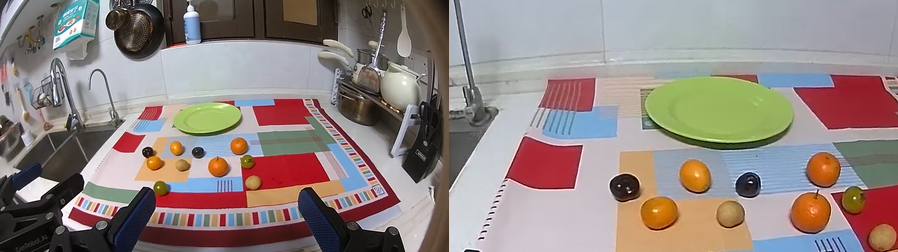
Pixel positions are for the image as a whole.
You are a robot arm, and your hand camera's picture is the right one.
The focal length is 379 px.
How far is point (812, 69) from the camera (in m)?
0.68
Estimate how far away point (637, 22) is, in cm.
63.9
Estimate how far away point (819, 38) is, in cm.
66.2
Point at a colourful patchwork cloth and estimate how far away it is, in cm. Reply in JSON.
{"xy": [543, 240], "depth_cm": 35.1}
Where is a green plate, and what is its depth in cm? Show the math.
Position in the image: (719, 111)
Edges: (644, 112), (793, 112)
Span in pixels = 793 − 644 = 149 px
Actual span ≈ 22.5 cm
Depth = focal length × actual span ÷ span in pixels = 379 × 22.5 ÷ 149 = 57.2 cm
